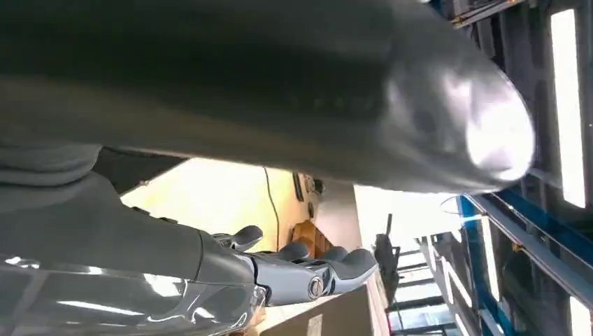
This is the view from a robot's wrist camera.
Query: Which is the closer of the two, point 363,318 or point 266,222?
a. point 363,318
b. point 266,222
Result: a
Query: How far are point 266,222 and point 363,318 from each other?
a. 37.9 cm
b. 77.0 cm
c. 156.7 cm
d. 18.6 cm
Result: a
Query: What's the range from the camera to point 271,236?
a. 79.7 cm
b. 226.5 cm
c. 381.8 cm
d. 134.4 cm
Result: a
